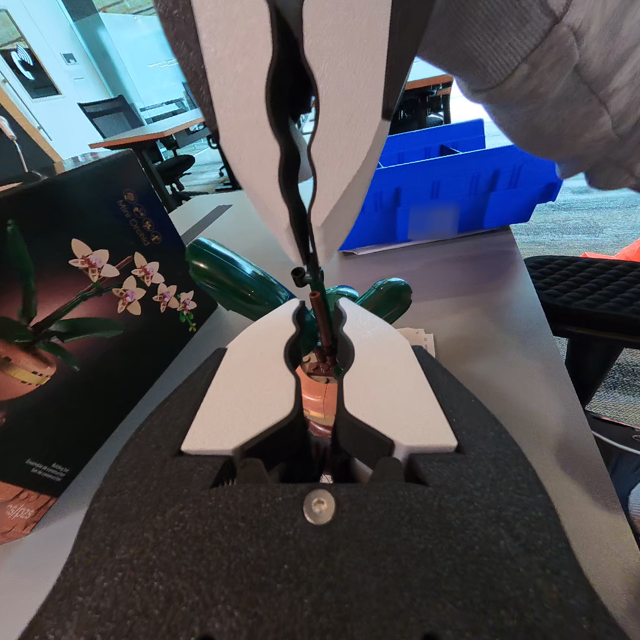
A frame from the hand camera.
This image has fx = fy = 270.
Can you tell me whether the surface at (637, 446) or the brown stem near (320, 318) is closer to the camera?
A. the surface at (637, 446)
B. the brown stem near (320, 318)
B
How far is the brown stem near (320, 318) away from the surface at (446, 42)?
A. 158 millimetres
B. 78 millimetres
A
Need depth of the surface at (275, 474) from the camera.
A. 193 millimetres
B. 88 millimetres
A
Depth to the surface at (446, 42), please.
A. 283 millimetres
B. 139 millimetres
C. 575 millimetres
B
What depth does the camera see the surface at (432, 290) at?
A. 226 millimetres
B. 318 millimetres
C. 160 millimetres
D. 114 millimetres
B
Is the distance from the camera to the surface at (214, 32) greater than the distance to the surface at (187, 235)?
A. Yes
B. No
B
